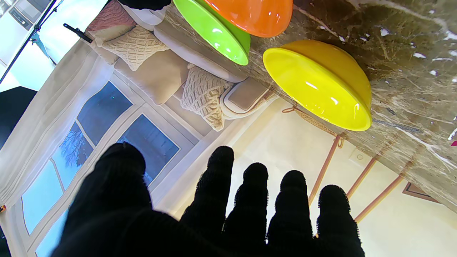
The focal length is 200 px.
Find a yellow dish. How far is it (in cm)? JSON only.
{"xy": [335, 79], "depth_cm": 16.7}
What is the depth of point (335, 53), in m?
0.186
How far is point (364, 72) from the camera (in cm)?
19.8
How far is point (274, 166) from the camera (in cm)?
52.3
